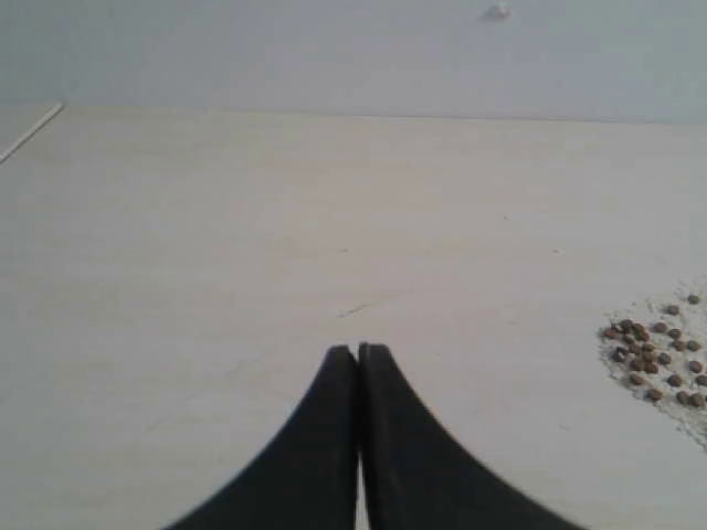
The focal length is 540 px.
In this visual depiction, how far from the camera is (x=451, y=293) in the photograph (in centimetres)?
40.3

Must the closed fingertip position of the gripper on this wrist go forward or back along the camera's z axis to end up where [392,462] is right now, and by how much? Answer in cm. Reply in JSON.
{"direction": "back", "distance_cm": 4.7}

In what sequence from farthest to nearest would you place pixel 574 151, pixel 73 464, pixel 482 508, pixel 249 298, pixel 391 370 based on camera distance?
pixel 574 151
pixel 249 298
pixel 73 464
pixel 391 370
pixel 482 508

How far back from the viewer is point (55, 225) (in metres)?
0.464

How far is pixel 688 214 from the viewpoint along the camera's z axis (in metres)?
0.499

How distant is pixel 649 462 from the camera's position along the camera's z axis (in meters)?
0.295

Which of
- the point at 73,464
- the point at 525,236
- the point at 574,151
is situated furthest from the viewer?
the point at 574,151

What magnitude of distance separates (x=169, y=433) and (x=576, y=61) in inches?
22.72

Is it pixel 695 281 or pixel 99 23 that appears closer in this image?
pixel 695 281

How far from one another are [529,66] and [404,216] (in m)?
0.282

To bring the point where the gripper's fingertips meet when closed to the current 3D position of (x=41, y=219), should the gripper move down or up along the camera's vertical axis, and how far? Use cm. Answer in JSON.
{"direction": "up", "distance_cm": 5.0}

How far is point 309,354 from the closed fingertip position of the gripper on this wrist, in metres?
0.238

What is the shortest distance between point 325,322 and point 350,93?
1.188 feet

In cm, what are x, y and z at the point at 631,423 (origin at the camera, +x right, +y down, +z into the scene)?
(16.0, 10.5, 31.4)

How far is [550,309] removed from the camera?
0.391 metres

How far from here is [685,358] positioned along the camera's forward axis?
354 millimetres

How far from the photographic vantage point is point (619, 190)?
0.531 metres

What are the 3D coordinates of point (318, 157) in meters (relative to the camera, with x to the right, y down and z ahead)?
(-0.035, -0.088, 0.577)

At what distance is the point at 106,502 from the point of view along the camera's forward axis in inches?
10.72

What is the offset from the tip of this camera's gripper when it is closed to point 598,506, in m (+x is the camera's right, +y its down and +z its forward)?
(0.122, 0.101, 0.155)

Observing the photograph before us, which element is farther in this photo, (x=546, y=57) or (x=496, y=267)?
(x=546, y=57)

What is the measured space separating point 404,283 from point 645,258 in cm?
20.0

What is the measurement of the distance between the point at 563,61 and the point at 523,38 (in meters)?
0.059

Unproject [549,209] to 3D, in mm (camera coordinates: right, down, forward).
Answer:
(181, -29, 500)

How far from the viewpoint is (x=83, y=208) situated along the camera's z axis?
0.487 m

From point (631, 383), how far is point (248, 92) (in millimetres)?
506

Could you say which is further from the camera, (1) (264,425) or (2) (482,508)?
(1) (264,425)
